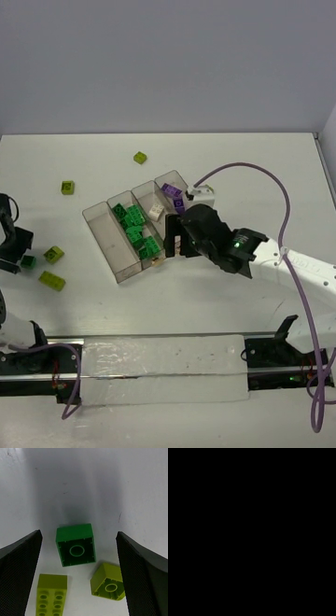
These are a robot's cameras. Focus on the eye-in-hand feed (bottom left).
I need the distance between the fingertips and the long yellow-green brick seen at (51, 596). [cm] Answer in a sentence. I'd put it at 8.5 cm.
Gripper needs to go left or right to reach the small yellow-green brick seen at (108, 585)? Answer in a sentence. Pretty sure it's right.
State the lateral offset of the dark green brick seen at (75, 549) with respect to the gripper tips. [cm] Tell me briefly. Approximately 0.2 cm left.
